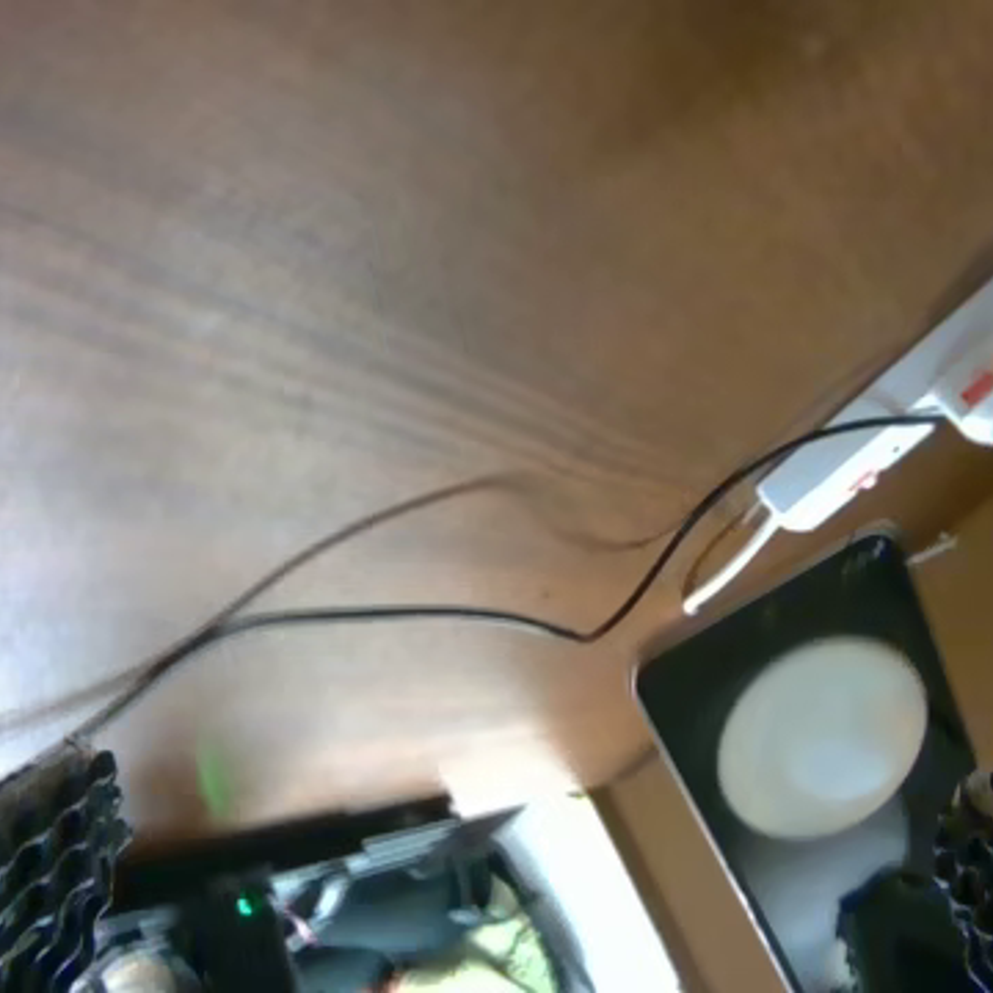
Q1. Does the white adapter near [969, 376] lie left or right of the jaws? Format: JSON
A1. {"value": "right"}

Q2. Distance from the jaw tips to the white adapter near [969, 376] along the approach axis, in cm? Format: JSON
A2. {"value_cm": 34.1}

